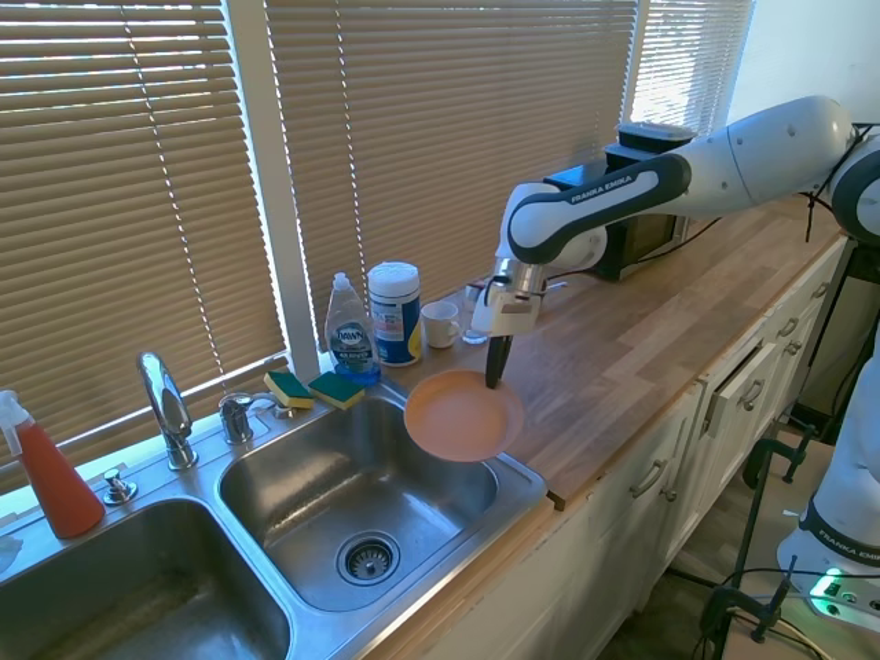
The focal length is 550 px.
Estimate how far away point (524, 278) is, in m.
0.890
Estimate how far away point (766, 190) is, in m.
0.663
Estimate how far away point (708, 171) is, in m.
0.675
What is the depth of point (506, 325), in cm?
90.6
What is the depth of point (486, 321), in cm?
85.3
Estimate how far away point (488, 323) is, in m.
0.851
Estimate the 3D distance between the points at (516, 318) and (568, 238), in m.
0.218
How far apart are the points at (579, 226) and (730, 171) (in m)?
0.187
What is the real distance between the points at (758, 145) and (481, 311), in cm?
41.7
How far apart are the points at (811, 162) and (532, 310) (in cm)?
47.2
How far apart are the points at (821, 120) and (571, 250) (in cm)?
31.7
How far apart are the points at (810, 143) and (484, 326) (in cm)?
46.5
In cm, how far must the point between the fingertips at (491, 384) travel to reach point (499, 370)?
3.1
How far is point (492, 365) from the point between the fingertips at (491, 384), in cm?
3.9
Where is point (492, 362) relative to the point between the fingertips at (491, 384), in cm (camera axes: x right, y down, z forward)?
0.1, -3.9, -1.9
